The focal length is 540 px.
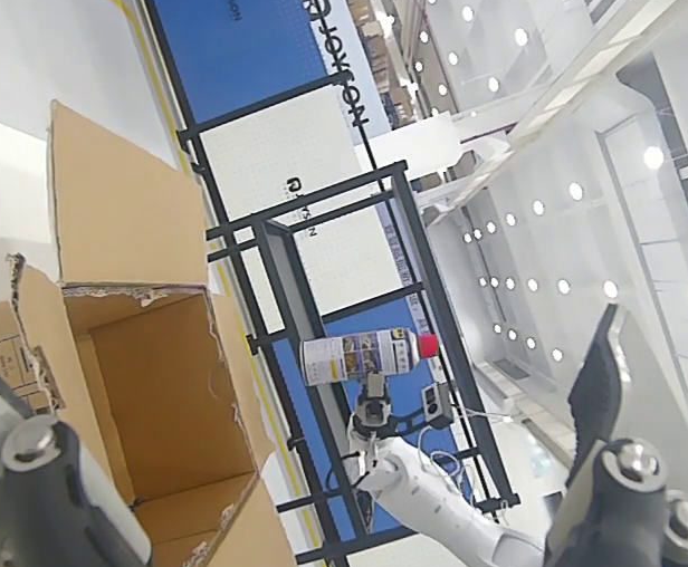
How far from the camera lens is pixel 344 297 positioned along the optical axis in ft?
11.223

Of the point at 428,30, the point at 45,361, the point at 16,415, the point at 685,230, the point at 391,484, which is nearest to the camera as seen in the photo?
the point at 16,415

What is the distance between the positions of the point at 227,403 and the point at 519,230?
655.0 centimetres

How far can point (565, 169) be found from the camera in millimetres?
6078

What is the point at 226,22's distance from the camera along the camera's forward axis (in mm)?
3382

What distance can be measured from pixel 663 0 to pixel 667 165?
1.442 metres

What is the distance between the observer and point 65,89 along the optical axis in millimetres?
2186

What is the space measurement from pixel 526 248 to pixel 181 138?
4705mm

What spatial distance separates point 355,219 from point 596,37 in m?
3.028

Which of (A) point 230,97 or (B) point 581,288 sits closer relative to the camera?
(A) point 230,97

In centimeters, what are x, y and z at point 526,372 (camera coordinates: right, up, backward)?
(228.2, -111.1, -666.0)

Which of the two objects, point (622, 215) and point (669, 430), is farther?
point (622, 215)

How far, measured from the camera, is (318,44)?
3380 millimetres

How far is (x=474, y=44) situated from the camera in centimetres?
613.5

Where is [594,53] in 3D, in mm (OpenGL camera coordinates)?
(2253, 2072, -4745)

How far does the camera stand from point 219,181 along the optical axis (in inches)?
134.31

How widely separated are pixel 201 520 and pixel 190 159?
3.222m

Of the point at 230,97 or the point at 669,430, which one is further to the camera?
the point at 230,97

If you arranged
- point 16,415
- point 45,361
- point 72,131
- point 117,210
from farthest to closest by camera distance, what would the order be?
point 117,210, point 72,131, point 45,361, point 16,415

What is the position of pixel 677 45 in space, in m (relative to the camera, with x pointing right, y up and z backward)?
(3.037, 2.173, -4.759)

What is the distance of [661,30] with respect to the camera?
4611 mm

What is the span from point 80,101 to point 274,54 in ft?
4.748

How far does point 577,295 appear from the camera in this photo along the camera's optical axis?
641.8 centimetres
